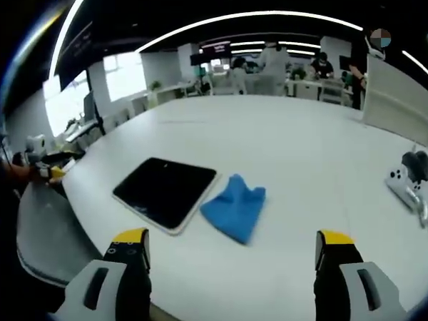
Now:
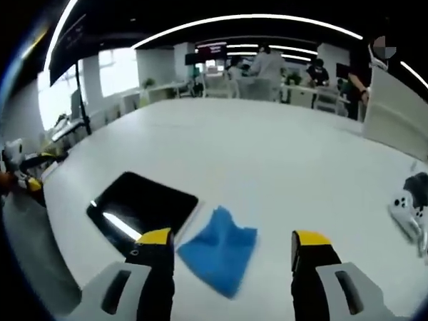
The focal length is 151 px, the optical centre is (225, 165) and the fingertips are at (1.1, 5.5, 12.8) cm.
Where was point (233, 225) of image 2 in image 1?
[245, 187]
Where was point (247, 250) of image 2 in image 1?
[258, 206]
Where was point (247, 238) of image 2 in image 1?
[258, 197]
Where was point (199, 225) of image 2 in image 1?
[217, 190]
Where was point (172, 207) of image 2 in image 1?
[194, 180]
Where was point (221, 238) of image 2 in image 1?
[235, 198]
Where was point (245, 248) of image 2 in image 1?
[256, 204]
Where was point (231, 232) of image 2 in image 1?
[244, 193]
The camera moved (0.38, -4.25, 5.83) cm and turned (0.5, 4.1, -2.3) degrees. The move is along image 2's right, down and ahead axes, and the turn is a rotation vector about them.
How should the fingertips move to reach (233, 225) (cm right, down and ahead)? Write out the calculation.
Same point in image 1: (245, 187)
Lens distortion: too large to triangulate
Depth by eye ≈ 20.1 cm
Right of the camera ≈ 1.2 cm
Down from the camera ≈ 8.5 cm
From the fingertips = (right, down, depth) - fingertips = (1.2, 8.5, 20.1) - (1.1, 5.5, 12.8) = (0.1, 3.0, 7.3) cm
Between the fingers? no
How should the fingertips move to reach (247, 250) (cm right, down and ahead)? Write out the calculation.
Same point in image 1: (258, 206)
Lens distortion: too large to triangulate
Depth by eye ≈ 17.0 cm
Right of the camera ≈ 2.9 cm
Down from the camera ≈ 11.0 cm
From the fingertips = (right, down, depth) - fingertips = (2.9, 11.0, 17.0) - (1.1, 5.5, 12.8) = (1.8, 5.5, 4.2) cm
Between the fingers? no
